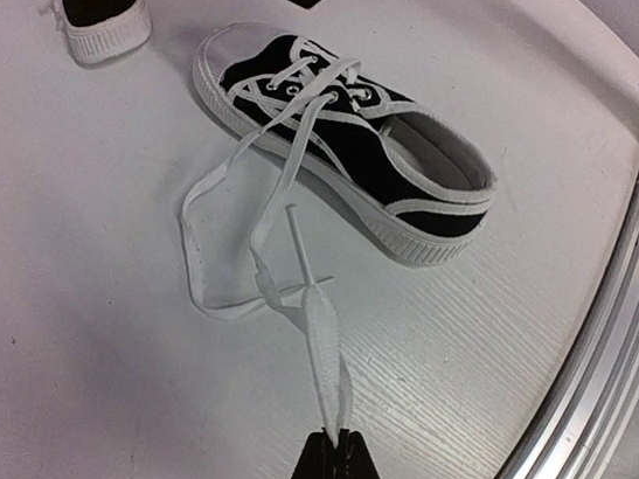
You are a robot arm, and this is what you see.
[INFO] estimated width of the shoe at (x=415, y=180): 7.2 cm
[INFO] the shoe at (x=415, y=180) depth: 21.2 cm
